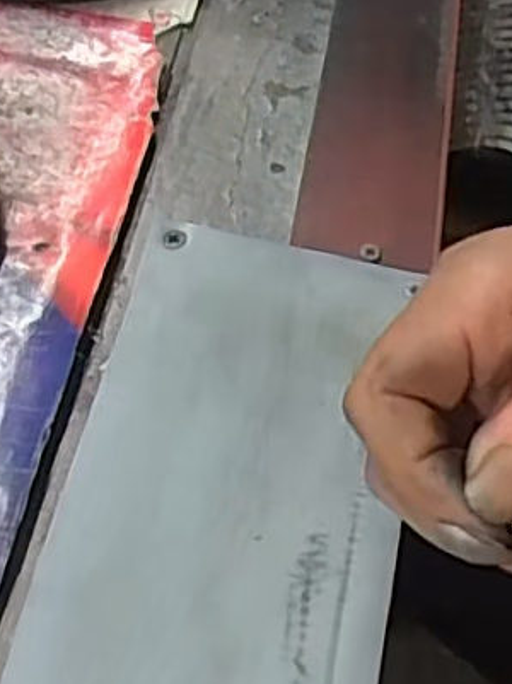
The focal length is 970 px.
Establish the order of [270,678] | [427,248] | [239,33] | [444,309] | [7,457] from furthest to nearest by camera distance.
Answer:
1. [239,33]
2. [427,248]
3. [7,457]
4. [270,678]
5. [444,309]

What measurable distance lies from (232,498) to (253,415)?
26 millimetres

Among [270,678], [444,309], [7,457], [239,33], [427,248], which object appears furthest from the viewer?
[239,33]

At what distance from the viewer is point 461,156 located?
1020 millimetres

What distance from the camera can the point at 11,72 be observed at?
0.356 m

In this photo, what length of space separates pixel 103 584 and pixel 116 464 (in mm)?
34

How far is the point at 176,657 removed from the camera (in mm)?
255

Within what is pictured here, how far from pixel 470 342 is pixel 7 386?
0.145 metres

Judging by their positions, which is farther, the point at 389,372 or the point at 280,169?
the point at 280,169

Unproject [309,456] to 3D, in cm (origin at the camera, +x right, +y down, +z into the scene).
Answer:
(1.5, 3.3, 28.5)

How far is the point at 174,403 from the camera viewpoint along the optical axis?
11.42 inches

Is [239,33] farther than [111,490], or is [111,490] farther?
[239,33]

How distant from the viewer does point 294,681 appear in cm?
25.5

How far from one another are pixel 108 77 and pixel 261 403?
0.145m

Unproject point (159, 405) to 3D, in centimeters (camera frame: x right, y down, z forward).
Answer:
(-2.9, 1.9, 28.9)

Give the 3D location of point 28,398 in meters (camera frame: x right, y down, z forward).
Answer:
(-0.069, 0.017, 0.293)

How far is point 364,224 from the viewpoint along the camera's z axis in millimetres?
334

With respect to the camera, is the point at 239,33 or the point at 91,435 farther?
the point at 239,33

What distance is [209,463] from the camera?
0.925 ft

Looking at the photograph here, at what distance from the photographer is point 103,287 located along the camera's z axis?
1.031 feet

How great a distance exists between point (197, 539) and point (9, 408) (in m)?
0.071

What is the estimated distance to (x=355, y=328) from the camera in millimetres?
304
